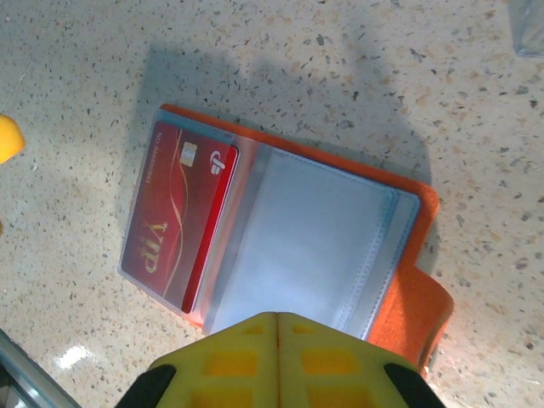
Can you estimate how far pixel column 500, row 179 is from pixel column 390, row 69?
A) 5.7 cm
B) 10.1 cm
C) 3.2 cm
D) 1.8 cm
A)
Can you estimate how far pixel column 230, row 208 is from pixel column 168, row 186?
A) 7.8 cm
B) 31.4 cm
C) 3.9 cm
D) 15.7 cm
C)
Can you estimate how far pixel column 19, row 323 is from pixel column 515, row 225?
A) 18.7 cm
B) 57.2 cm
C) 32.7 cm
C)
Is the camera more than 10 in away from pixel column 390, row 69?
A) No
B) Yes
A)
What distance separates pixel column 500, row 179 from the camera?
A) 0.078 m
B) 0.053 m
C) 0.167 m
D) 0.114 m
D)
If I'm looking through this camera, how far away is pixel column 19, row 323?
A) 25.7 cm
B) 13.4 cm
A)
